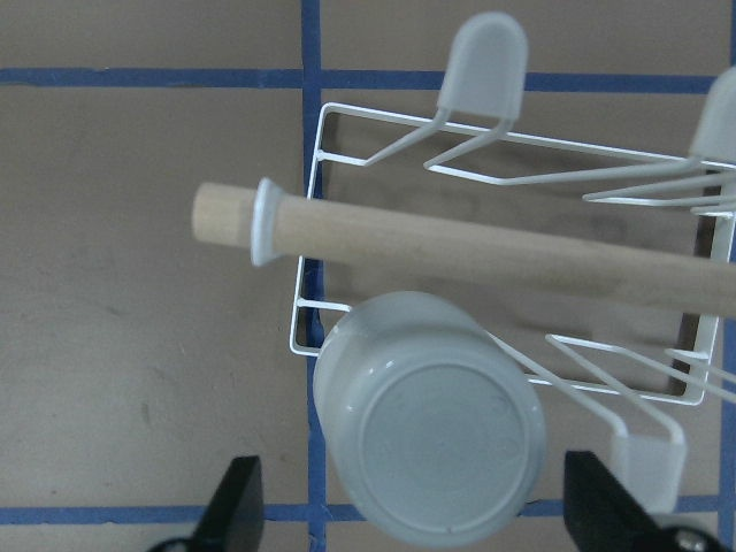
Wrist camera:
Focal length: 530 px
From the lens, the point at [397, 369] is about 138 mm away.
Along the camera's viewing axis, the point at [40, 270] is 287 mm out.
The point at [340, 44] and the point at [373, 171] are 69 mm apart.
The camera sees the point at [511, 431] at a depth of 139 mm.
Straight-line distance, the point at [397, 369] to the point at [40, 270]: 239 mm.
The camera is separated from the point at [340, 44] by 282 mm.
